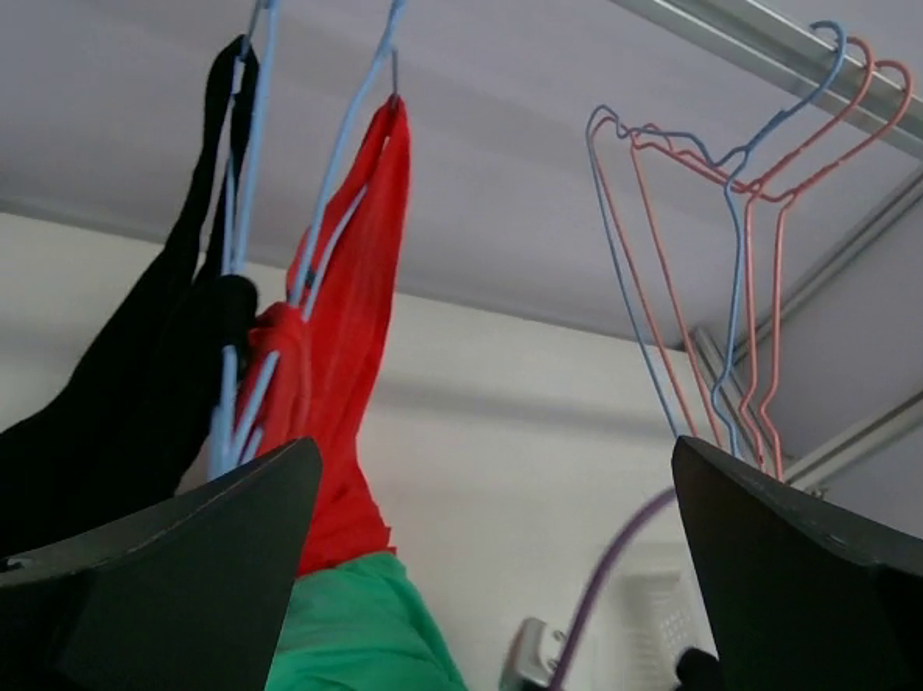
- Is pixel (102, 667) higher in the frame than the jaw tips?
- No
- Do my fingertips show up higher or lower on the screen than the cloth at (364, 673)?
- Higher
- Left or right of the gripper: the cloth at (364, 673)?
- Left
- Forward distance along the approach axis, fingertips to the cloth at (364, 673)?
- 2.8 cm
